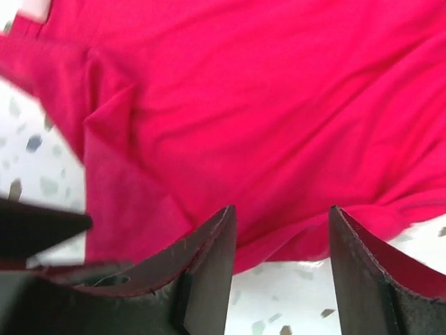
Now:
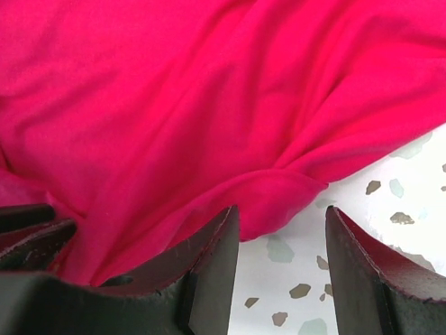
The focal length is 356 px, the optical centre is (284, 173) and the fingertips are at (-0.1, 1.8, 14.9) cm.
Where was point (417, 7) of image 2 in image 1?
out of view
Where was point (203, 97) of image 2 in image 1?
[329, 140]
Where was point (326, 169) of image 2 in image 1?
[415, 211]
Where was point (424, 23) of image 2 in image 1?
out of view
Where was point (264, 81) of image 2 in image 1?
[376, 135]
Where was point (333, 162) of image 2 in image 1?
[422, 207]
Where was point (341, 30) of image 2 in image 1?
[441, 105]
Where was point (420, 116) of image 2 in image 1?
out of view
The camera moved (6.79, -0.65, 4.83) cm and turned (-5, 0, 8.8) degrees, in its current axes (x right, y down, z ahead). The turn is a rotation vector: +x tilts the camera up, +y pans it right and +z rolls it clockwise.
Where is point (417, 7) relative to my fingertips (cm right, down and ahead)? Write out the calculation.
Match in image 1: out of view, so can't triangulate
Estimated depth: about 17.5 cm
Right of the camera = (x - centre x) * depth / focal length = (417 - 284) * 17.5 / 356 = 6.5 cm
Down from the camera = (y - centre y) * depth / focal length = (7 - 173) * 17.5 / 356 = -8.2 cm
Offset = (right, down, depth) - fingertips = (6.5, -8.2, 17.5) - (-0.1, 1.8, 14.9) = (6.6, -10.0, 2.6) cm
Would the fingertips close on that exact spot? no
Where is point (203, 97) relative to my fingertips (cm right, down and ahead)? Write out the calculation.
Match in image 1: (329, 140)
Lens distortion: small
Without the rotation = (329, 140) rotated by (5, 0, -8.8) degrees = (322, 102)
Parallax in x = 322 - 203 = 119 px
Pixels from centre = 322 - 284 = 38 px
Depth = (focal length * move right - pixels from centre * move ahead) / parallax = (356 * 6.79 - 38 * 4.83) / 119 = (2417.24 - 183.54) / 119 = 2233.7 / 119 = 18.8 cm
Right of the camera = (x - centre x) * depth / focal length = (203 - 284) * 18.8 / 356 = -4.3 cm
Down from the camera = (y - centre y) * depth / focal length = (97 - 173) * 18.8 / 356 = -4.0 cm
Offset = (right, down, depth) - fingertips = (-4.3, -4.0, 18.8) - (-0.1, 1.8, 14.9) = (-4.2, -5.8, 3.9) cm
Would the fingertips close on that exact spot? no
